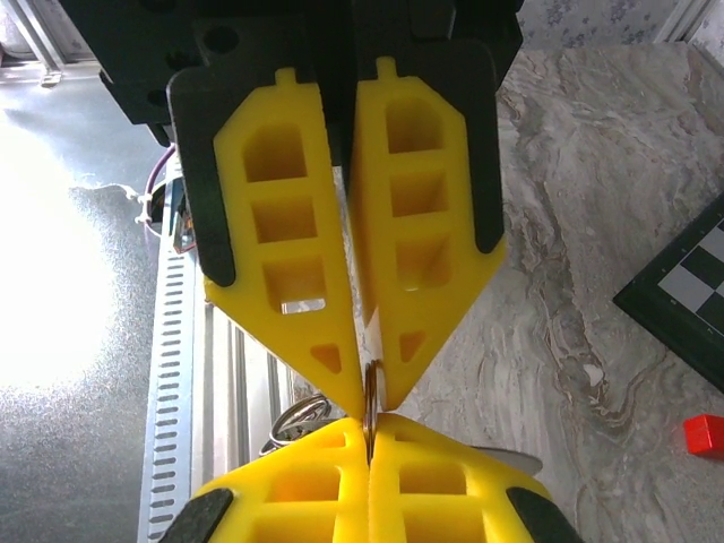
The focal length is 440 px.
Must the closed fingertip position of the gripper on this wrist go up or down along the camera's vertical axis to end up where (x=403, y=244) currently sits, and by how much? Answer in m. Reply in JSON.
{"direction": "up", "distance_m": 0.040}

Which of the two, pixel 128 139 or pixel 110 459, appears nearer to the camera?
pixel 110 459

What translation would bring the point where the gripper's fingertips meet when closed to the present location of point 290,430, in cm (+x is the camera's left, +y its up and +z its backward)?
(6.3, -9.9, -28.0)

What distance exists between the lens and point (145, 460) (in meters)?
0.374

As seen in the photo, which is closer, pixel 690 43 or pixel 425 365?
pixel 425 365

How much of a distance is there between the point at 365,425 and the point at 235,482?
2.7cm

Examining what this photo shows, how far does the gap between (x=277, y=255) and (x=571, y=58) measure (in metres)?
0.790

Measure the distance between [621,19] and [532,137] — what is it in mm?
364

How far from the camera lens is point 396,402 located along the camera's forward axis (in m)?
0.085

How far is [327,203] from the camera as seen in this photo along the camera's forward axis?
0.258 feet

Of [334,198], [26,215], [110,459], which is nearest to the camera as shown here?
[334,198]

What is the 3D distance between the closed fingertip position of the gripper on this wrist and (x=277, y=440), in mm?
304

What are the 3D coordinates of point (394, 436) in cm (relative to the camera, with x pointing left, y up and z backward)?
(-0.6, -3.1, -8.2)

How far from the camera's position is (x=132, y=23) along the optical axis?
3.27 inches

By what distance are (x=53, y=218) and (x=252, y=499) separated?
1.828 feet

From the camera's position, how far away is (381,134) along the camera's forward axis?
0.079 m

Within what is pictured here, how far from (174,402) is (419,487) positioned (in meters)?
0.384

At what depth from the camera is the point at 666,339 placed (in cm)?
44.4

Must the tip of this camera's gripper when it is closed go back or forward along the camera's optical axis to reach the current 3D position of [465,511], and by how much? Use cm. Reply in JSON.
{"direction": "back", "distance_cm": 3.4}

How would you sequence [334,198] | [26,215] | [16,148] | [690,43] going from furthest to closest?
[690,43] → [16,148] → [26,215] → [334,198]

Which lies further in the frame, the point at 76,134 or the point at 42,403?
the point at 76,134

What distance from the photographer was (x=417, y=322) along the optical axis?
82mm

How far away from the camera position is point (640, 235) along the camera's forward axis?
0.520 meters

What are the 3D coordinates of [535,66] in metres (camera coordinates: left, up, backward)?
(-0.269, 0.322, -0.686)

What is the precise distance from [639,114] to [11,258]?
0.825 m

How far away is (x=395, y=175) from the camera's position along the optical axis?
80 millimetres

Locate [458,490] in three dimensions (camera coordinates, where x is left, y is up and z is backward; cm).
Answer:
(-1.5, -3.6, -7.1)
